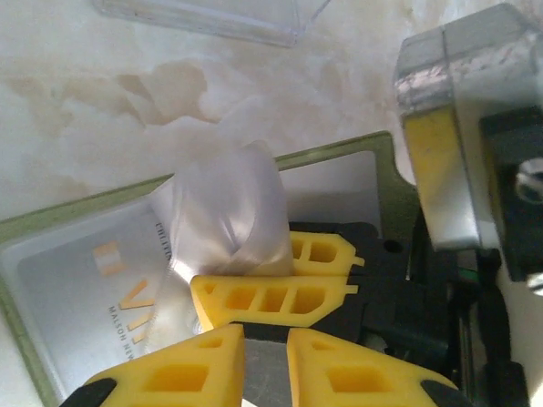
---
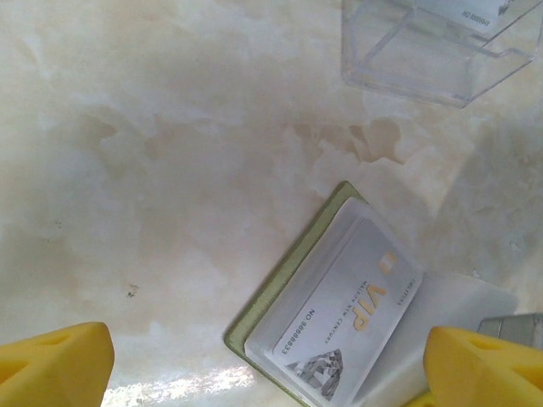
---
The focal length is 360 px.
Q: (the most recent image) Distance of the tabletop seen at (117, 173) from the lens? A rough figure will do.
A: 14 centimetres or so.
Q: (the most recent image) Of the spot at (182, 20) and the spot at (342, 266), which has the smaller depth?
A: Should be the spot at (182, 20).
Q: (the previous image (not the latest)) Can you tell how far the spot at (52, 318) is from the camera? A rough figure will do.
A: About 12 centimetres from the camera.
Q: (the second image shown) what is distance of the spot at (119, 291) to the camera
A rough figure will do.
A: Its depth is about 14 centimetres.
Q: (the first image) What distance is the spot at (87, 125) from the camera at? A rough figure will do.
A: 13 centimetres.
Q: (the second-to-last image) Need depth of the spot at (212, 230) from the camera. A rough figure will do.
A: 11 centimetres.
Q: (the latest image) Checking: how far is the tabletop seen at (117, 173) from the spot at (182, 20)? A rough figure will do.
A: I get 7 centimetres.
